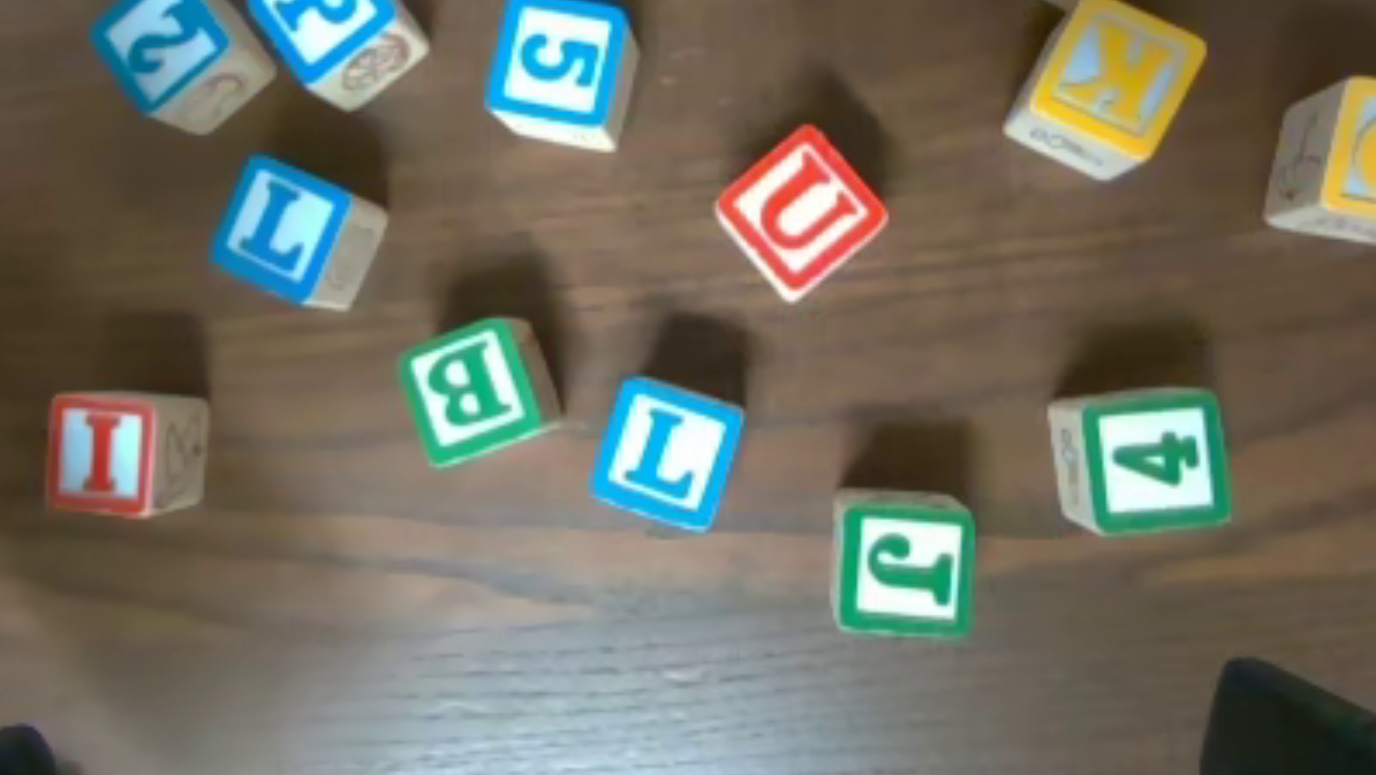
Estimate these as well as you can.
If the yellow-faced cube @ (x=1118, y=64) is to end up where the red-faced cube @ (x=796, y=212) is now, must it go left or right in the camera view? Left
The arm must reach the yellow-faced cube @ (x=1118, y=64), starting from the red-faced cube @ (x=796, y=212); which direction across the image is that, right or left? Right
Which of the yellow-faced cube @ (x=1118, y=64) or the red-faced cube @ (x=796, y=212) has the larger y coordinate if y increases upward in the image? The yellow-faced cube
